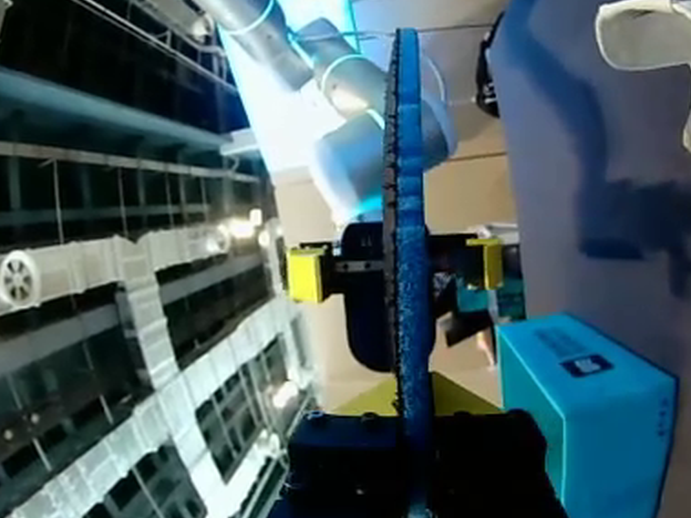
### how about the point at (93, 214), is it farther than 200 centimetres from the camera
Write 1 for yes and 0 for no.
1

### Distance of the point at (194, 59) relative to the point at (454, 369)?
Around 560 centimetres

### The point at (212, 442) or the point at (454, 369), farther from camera?
The point at (212, 442)

